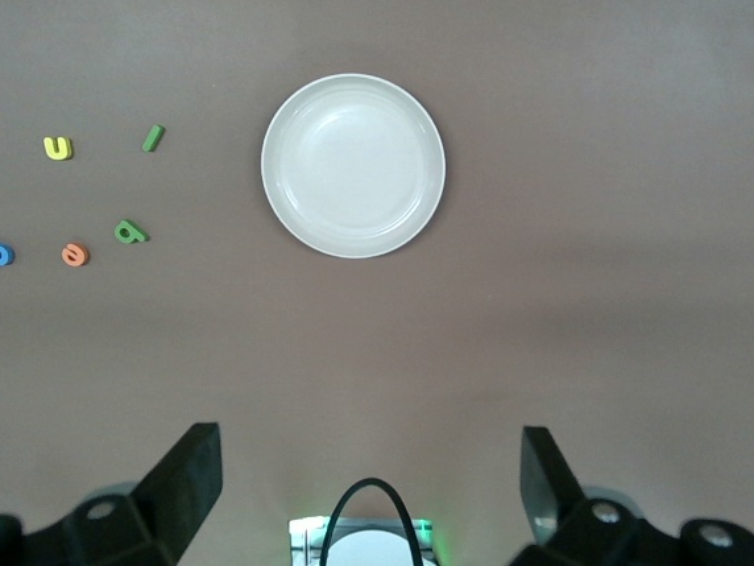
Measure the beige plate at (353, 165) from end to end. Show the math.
Physical size ≈ 20.1 cm
Edge pixels: (260, 166), (446, 166)
Size in the image = 446 - 260 = 186 px
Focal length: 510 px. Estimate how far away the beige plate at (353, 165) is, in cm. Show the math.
Distance = focal length · physical size / size in the image = 510 · 20.1 / 186 = 55.1 cm
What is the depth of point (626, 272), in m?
0.612
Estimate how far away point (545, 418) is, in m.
0.661
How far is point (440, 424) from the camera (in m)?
0.661
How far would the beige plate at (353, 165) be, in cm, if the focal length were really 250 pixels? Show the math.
Distance = focal length · physical size / size in the image = 250 · 20.1 / 186 = 27.0 cm
